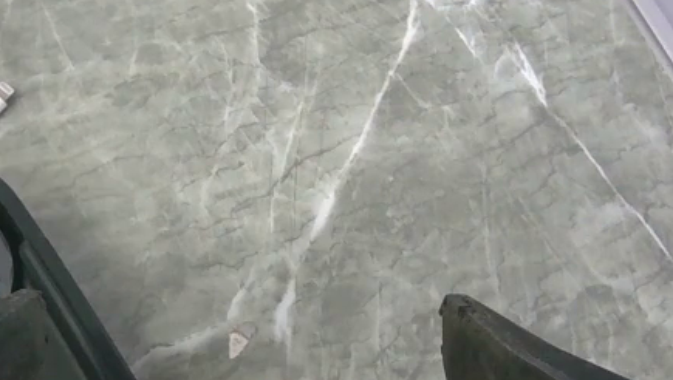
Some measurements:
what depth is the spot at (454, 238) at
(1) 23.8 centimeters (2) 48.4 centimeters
1
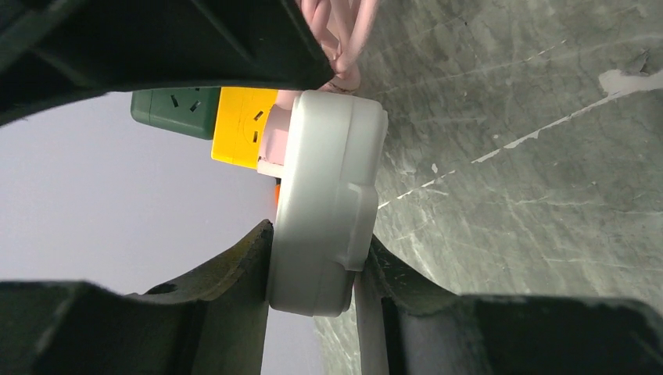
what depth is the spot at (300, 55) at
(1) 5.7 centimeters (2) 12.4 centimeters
2
